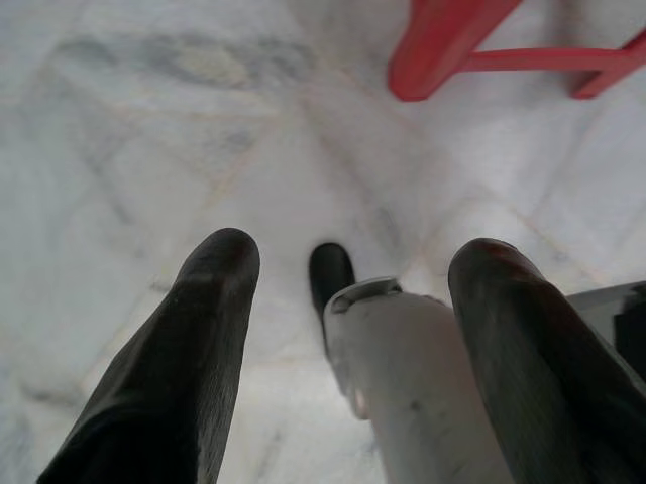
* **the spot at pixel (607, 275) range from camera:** 66.9 cm
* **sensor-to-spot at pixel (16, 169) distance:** 61.7 cm
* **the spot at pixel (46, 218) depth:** 62.2 cm
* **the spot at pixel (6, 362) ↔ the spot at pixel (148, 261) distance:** 26.9 cm
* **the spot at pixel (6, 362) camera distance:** 62.9 cm
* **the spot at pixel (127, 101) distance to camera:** 61.5 cm
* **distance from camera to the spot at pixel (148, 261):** 63.0 cm
